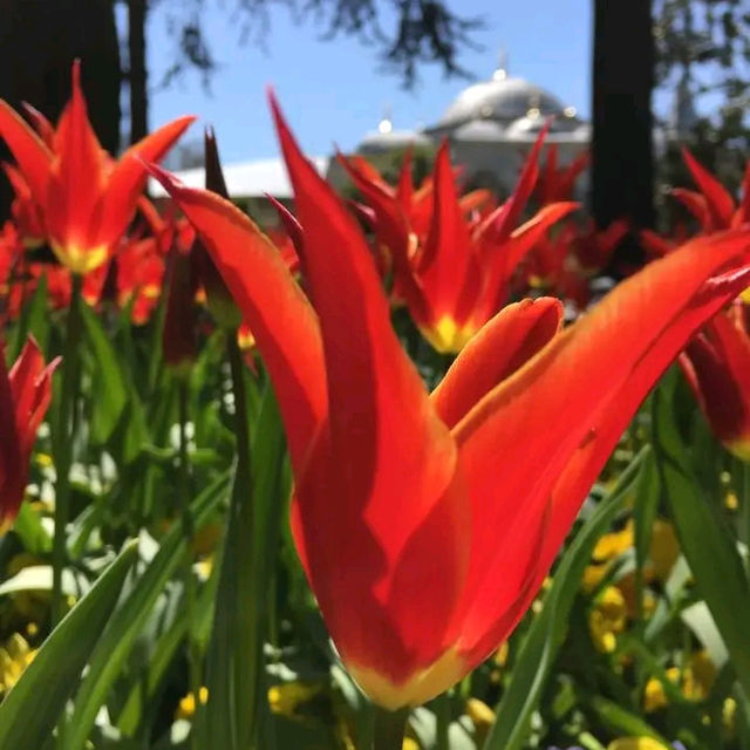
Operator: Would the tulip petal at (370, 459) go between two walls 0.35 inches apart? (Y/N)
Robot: N.
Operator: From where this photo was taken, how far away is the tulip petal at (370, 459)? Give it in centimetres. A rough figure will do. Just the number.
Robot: 26
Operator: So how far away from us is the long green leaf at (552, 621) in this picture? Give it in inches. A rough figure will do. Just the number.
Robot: 15
